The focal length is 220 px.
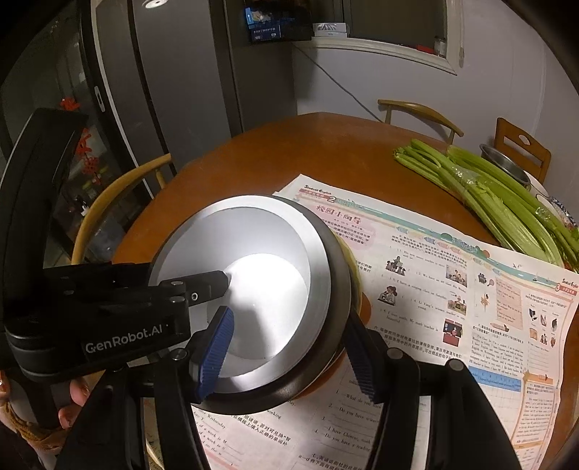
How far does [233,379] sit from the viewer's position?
0.275 ft

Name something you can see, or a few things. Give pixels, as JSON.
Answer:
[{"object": "steel bowl", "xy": [507, 163]}, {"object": "fridge", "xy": [163, 72]}]

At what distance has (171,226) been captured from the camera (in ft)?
0.952

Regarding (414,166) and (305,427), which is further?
(414,166)

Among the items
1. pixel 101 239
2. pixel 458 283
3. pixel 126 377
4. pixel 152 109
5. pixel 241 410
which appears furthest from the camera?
pixel 101 239

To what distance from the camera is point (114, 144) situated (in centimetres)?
107.4

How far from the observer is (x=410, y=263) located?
0.745 feet

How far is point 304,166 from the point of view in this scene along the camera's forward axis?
0.366 meters

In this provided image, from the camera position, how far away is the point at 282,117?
1.079m

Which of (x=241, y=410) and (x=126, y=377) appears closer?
(x=126, y=377)

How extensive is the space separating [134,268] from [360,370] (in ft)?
0.534

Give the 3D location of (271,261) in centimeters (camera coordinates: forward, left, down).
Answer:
(15.5, 1.1, 0.7)

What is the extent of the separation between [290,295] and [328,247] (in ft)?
0.151

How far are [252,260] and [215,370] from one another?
0.300 ft

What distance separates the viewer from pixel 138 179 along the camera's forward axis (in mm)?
543

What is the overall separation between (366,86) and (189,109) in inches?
36.76

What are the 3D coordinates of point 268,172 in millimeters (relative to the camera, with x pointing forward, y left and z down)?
(357, 32, -134)

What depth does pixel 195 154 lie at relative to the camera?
925mm
